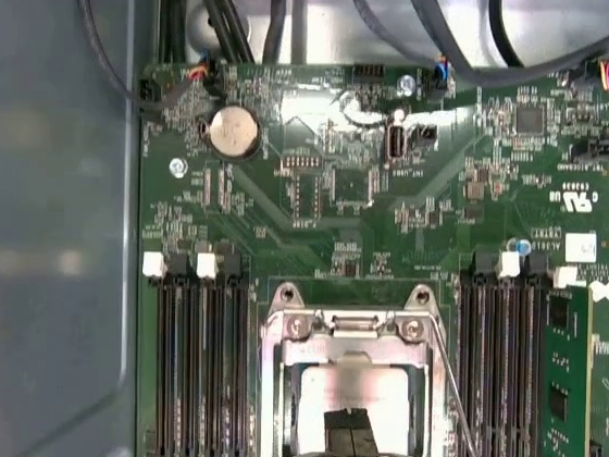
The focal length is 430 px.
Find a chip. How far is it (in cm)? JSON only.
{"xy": [529, 116], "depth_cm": 17.9}
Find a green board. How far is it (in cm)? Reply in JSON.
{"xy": [333, 217], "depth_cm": 17.9}
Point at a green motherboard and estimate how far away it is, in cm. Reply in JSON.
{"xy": [355, 184], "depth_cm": 17.9}
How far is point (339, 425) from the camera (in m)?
0.141
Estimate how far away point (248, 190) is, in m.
0.180
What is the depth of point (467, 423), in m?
0.176
